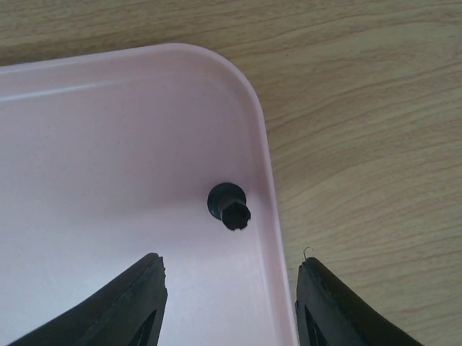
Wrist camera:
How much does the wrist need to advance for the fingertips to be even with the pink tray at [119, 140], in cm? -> Approximately 4.1 centimeters
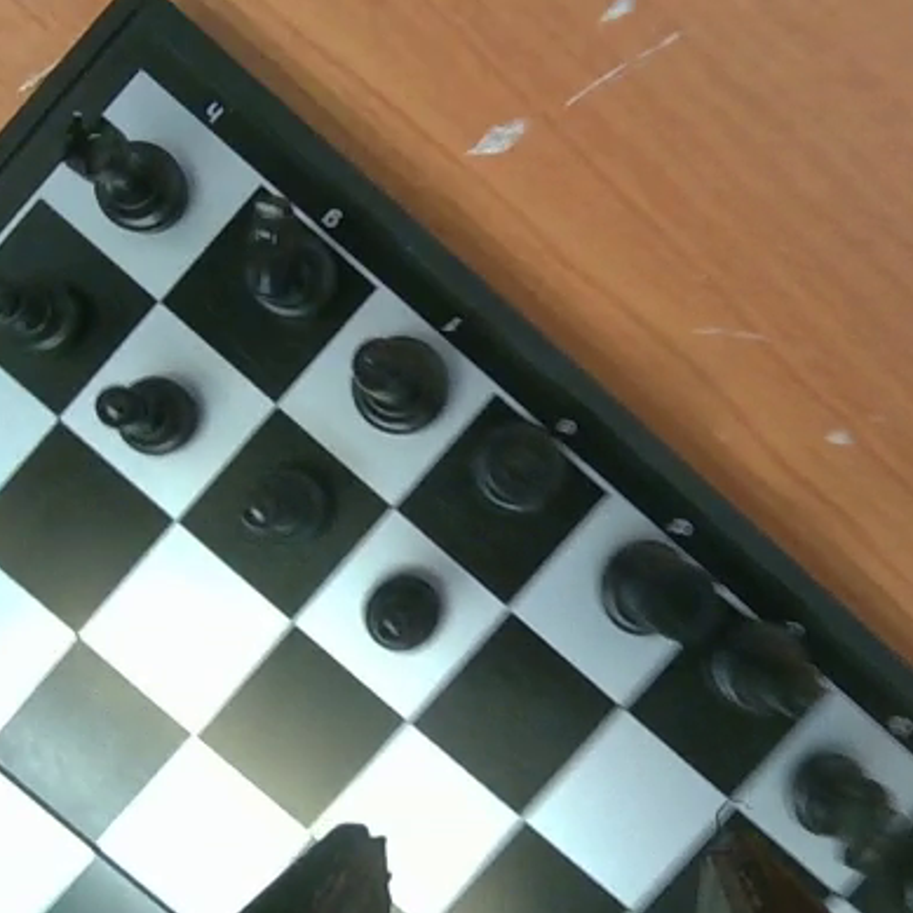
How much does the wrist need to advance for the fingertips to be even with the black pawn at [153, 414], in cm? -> Approximately 9.5 centimeters
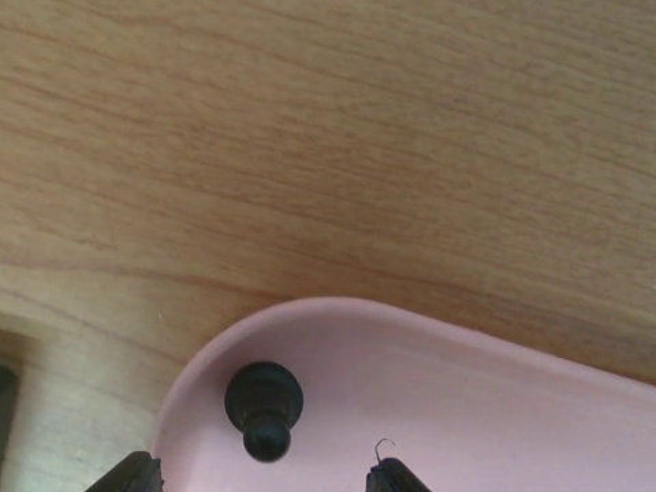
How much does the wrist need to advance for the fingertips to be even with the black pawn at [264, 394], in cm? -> Approximately 1.2 centimeters
